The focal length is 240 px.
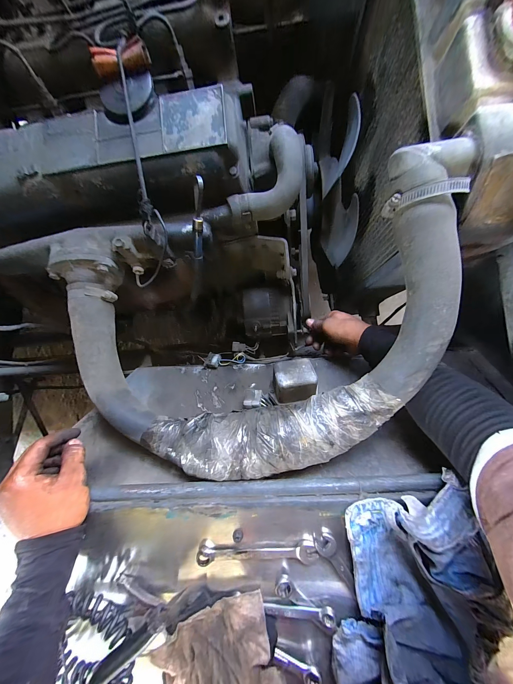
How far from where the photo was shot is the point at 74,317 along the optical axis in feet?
1.153

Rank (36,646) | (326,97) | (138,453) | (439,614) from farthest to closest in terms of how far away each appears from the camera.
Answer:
(326,97), (138,453), (439,614), (36,646)

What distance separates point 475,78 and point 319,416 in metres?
0.373

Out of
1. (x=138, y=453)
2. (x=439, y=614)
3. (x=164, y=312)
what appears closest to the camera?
(x=439, y=614)

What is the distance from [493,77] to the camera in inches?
8.83

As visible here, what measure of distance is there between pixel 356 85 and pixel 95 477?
886mm

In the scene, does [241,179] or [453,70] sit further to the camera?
[241,179]

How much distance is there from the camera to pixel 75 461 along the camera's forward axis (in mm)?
299

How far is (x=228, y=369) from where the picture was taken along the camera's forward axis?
1.591 feet

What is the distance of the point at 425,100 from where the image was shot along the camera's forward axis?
283 mm

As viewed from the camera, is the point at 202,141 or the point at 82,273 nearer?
the point at 202,141

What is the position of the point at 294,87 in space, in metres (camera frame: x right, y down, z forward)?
(0.078, -0.526, 0.491)

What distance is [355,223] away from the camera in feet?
1.434

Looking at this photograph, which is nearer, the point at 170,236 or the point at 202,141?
the point at 202,141

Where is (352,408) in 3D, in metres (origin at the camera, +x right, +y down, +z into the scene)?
(0.115, 0.080, 0.284)

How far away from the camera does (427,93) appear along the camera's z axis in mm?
281

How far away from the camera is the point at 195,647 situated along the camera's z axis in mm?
280

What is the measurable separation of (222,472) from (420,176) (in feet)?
1.259

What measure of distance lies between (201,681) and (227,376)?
0.376 meters

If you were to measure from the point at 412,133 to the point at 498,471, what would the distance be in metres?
0.418

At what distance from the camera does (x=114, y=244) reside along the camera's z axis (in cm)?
35.2

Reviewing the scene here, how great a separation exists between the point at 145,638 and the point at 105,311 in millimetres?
398

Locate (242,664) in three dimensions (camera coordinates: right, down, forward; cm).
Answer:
(-1.5, 35.0, 25.9)
